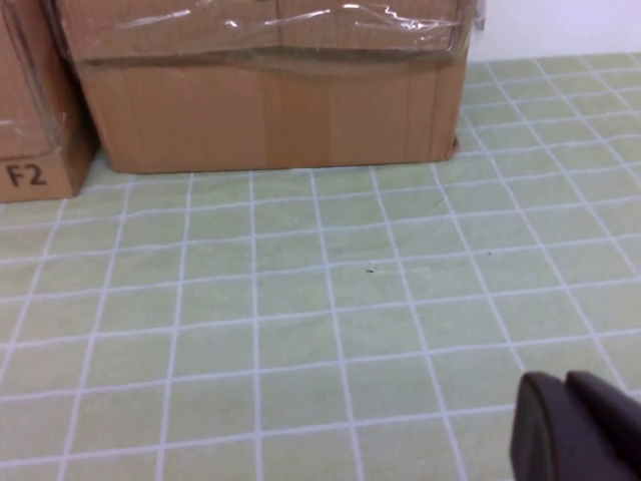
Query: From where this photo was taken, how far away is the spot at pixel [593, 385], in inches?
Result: 4.2
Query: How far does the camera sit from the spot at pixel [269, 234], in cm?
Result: 43.0
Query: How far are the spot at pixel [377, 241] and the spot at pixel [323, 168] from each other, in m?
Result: 0.100
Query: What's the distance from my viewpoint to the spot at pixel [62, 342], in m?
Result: 0.361
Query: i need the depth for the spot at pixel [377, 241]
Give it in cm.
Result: 42.0
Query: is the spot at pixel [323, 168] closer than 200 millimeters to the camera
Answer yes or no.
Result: No
